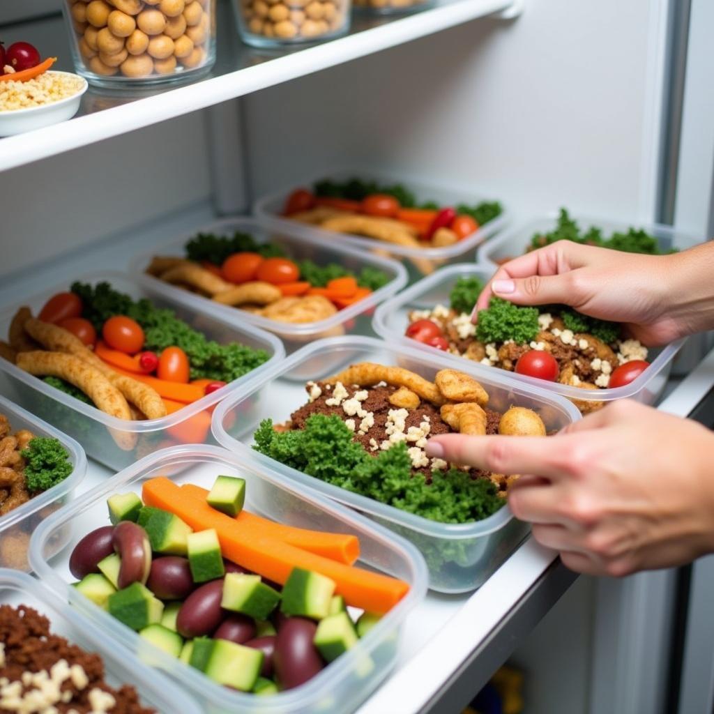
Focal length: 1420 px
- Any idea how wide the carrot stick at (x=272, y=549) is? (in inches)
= 0.7
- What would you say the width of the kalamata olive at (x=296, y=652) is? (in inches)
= 0.7
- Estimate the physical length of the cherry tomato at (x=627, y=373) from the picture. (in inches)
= 1.0
